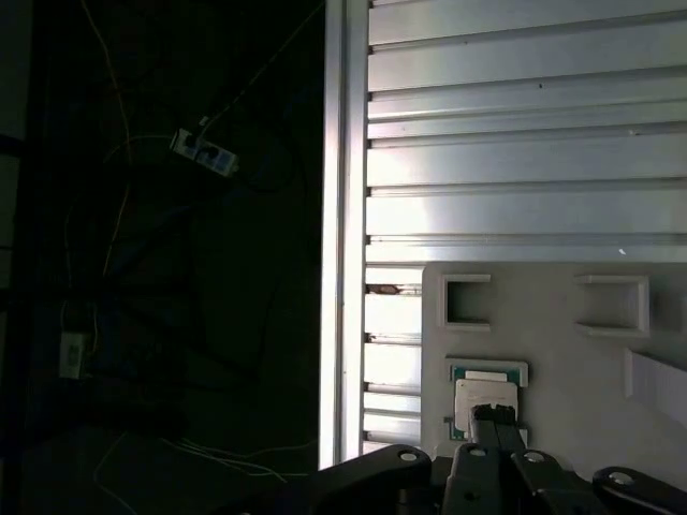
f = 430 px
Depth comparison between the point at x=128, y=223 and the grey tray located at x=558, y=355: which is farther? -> point at x=128, y=223
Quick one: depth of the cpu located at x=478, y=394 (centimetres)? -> 30.2
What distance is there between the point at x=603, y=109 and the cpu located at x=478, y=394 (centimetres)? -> 22.4
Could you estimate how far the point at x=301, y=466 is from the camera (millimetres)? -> 1173
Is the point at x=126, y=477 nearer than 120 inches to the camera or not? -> Yes.
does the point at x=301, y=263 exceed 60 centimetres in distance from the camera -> Yes.
